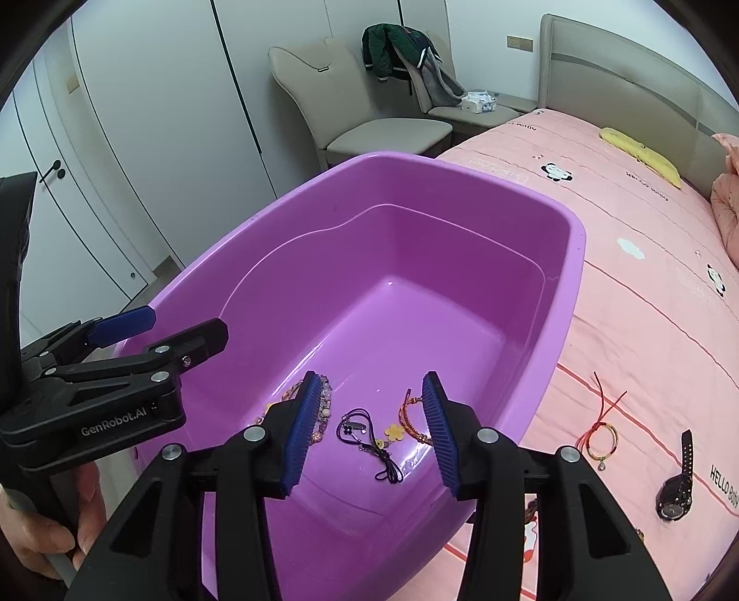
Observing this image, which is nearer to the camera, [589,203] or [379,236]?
[379,236]

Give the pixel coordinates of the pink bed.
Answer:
(647, 287)

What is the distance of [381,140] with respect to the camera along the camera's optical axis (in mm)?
851

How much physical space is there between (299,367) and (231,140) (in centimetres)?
99.0

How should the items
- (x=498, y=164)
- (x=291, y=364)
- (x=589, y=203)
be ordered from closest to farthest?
(x=291, y=364), (x=589, y=203), (x=498, y=164)

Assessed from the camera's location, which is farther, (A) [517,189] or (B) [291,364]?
(B) [291,364]

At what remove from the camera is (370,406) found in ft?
0.993

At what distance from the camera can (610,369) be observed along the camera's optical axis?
275mm

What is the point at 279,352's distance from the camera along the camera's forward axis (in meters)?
0.315

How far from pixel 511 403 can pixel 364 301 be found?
0.964 ft

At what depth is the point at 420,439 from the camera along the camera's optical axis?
27.0 cm

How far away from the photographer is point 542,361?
0.392 ft

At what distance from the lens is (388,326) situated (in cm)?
36.2

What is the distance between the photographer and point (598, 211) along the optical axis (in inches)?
18.52

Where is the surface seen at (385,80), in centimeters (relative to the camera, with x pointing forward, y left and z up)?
(101.4, -6.4, 112.4)

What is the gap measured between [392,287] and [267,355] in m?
0.196

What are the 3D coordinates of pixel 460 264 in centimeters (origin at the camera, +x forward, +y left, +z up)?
(31.6, -10.3, 5.9)

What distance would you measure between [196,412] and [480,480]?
0.266 metres
